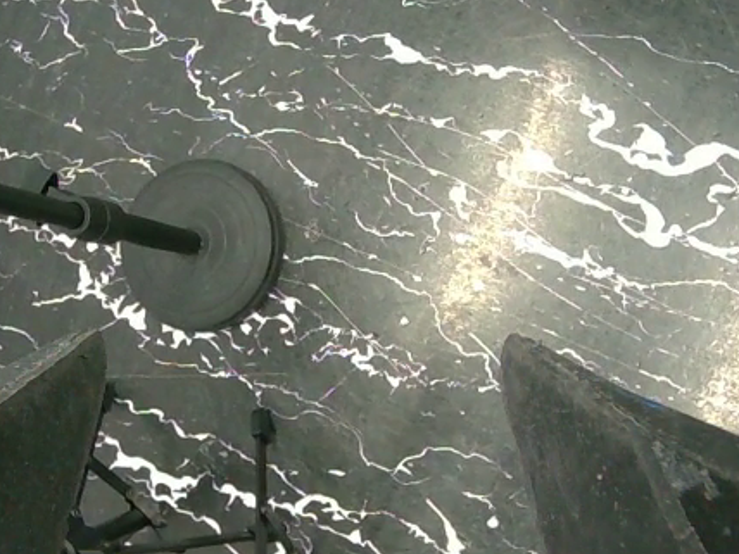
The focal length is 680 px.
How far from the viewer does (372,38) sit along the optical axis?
43.4 centimetres

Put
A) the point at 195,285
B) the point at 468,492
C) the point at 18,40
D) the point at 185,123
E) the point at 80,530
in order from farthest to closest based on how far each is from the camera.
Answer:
the point at 18,40 > the point at 185,123 > the point at 195,285 > the point at 468,492 > the point at 80,530

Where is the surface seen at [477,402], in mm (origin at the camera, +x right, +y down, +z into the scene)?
(62, 74, 404)

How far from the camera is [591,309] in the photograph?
1.293 ft

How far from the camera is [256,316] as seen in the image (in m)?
0.44

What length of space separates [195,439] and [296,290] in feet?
0.39

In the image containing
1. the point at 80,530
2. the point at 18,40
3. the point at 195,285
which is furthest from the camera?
the point at 18,40

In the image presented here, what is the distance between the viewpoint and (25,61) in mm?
496

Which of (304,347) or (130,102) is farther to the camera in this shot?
(130,102)

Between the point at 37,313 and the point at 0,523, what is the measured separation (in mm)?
425

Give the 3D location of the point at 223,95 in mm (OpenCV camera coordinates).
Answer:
(-100, -124, 455)

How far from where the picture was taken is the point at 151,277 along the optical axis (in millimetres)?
440

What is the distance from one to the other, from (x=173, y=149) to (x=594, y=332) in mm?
297

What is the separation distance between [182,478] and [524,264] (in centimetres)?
26.0

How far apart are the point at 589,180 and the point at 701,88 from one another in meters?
0.08

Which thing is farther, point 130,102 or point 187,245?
point 130,102

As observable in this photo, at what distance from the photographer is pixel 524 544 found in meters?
0.39

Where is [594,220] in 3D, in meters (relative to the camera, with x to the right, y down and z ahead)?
(0.128, -0.033, 0.397)

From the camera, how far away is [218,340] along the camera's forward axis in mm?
443

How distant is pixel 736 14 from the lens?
1.274ft

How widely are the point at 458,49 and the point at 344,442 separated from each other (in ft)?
0.83

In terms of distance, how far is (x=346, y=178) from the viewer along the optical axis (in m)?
0.43

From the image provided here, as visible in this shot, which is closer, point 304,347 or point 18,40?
point 304,347
